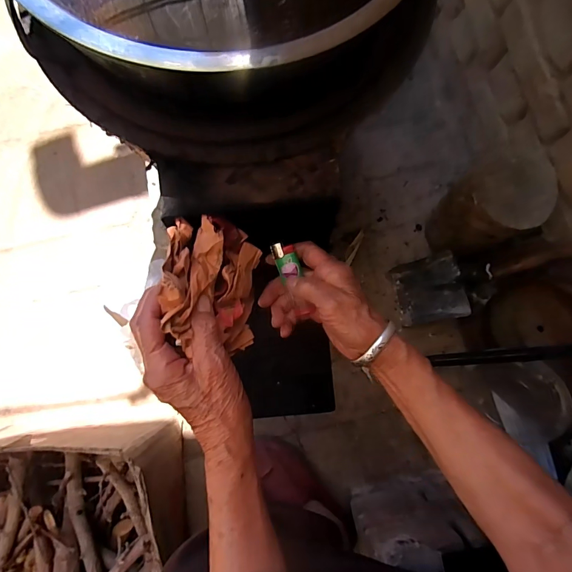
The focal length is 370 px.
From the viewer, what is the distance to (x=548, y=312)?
1.967 ft

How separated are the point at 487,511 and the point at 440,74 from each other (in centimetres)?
82.6

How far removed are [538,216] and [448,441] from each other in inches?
16.00

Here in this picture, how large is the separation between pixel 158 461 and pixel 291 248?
384 millimetres

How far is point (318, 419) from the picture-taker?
2.332ft

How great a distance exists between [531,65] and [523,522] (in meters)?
0.641

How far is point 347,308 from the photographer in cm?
33.0

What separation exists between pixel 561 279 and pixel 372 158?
1.406 ft

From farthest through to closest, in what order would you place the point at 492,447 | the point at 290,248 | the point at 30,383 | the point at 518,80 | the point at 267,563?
the point at 30,383
the point at 518,80
the point at 290,248
the point at 492,447
the point at 267,563

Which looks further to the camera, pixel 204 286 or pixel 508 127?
pixel 508 127

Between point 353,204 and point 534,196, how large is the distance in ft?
0.965

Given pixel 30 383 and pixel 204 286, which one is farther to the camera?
pixel 30 383

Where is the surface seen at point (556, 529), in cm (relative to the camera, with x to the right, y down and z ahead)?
(19.6, 17.7, 27.0)

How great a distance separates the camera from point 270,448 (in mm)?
664

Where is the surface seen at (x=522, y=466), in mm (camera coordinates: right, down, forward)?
(186, 142, 292)

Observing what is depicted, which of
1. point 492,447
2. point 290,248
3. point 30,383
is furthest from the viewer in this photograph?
point 30,383

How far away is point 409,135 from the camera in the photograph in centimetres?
81.8

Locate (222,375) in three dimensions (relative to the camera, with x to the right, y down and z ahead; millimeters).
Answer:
(-49, 68, 280)

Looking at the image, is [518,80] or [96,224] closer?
[518,80]

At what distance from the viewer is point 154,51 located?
235mm

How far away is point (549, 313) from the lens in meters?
0.597

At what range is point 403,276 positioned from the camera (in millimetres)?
734

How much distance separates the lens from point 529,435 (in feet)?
2.163
